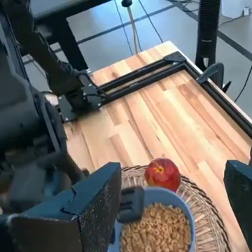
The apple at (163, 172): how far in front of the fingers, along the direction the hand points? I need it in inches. 12.0
